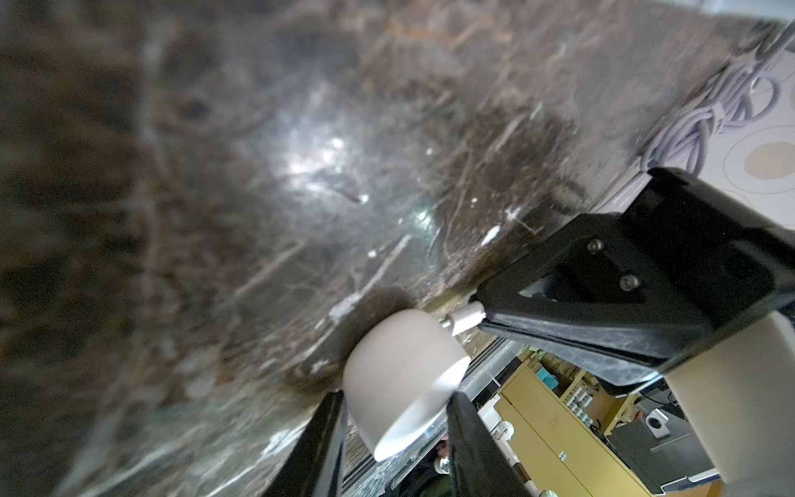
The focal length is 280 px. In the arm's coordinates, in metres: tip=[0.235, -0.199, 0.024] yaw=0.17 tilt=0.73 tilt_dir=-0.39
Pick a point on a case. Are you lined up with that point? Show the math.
Case: pixel (399, 379)
Where the gripper would land if it went straight down: (394, 405)
Offset right in the picture ≈ 0.001 m
Offset up in the picture ≈ 0.025 m
Picture right, in the arm's axes = (cos(yaw), sin(yaw)) = (cos(0.17), sin(0.17)) = (0.986, 0.169)
Picture up, in the arm's axes = (-sin(yaw), cos(yaw)) = (-0.169, 0.986)
Move = offset right × picture right + offset up × picture up = 0.001 × (0.986, 0.169) + 0.025 × (-0.169, 0.986) = (-0.003, 0.025) m
Goal = tip + move = (0.235, -0.199) + (-0.003, 0.025) = (0.232, -0.174) m
Distance to move = √((-0.003)² + 0.025²) = 0.025 m
Lined up (within 0.02 m)? 0.025 ≥ 0.02, so no
